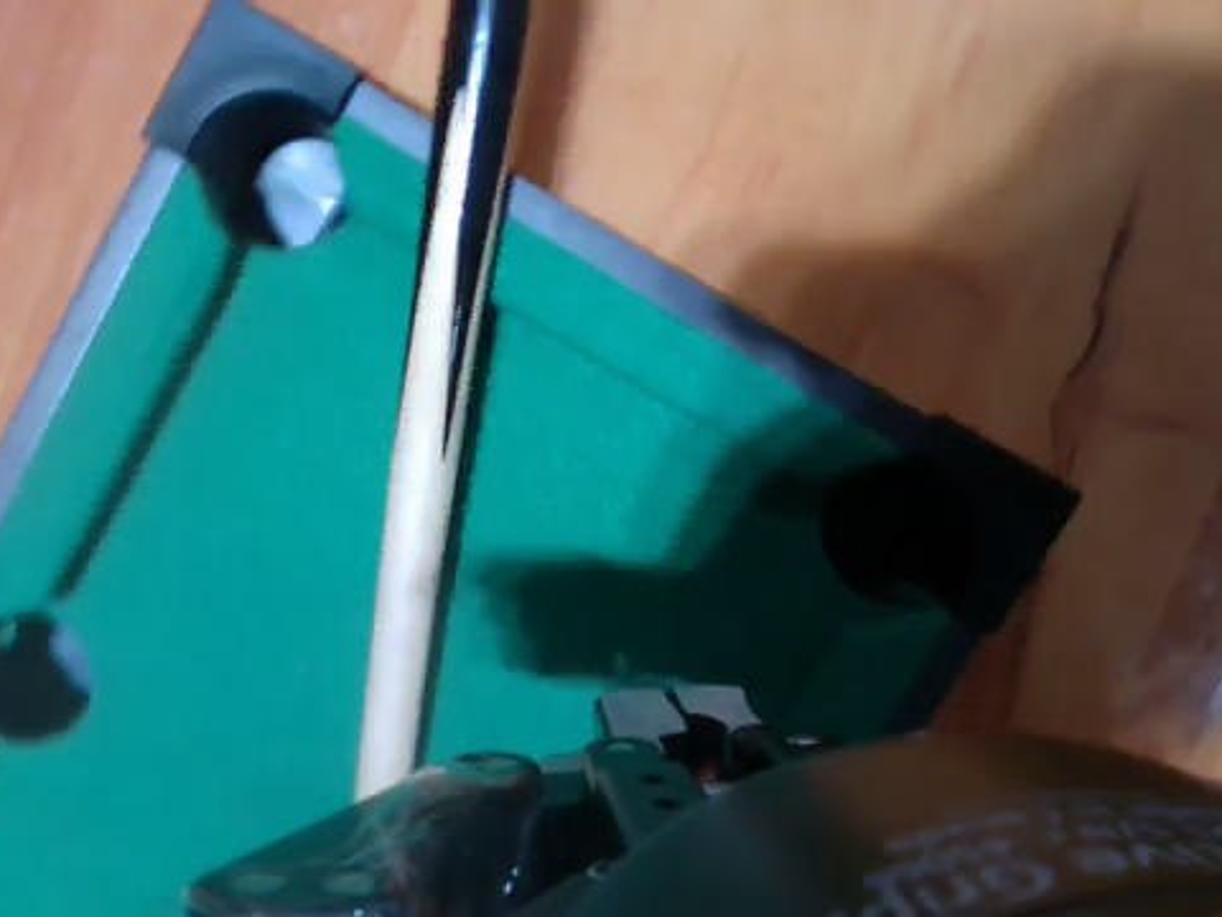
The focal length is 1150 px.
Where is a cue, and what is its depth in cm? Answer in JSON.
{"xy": [464, 205], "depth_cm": 26.2}
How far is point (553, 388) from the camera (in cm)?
28.9
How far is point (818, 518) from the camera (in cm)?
29.1
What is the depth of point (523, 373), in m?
0.289
